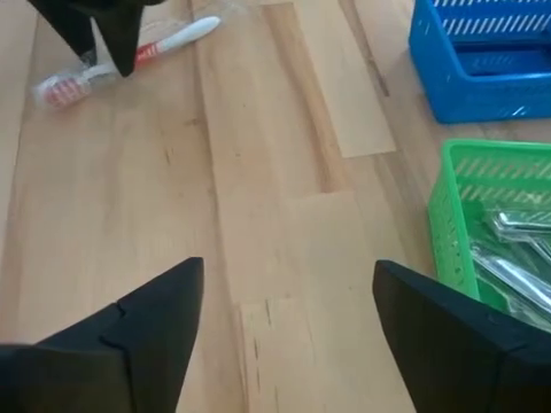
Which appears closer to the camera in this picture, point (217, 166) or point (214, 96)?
point (217, 166)

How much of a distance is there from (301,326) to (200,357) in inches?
2.35

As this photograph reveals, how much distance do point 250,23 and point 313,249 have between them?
215mm

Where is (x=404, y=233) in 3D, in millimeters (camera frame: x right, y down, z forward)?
(84, 18, 247)

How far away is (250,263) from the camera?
23.2cm

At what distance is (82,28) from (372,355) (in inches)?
12.05

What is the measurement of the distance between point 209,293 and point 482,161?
178 millimetres

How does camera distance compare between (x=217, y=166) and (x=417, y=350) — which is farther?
(x=217, y=166)

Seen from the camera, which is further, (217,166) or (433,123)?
(433,123)

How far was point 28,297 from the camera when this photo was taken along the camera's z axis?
21.4cm

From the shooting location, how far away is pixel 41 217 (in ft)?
0.779

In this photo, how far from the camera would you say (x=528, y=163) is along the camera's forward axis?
220 millimetres

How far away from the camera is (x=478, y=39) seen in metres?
0.325

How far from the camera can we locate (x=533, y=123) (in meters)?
0.294

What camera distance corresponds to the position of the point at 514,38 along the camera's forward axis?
1.067ft

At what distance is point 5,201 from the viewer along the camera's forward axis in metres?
0.241

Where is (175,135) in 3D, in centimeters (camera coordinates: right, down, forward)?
(-7.4, -5.2, 27.2)

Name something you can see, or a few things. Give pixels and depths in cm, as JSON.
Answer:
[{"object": "green basket", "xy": [494, 196], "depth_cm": 24.5}]
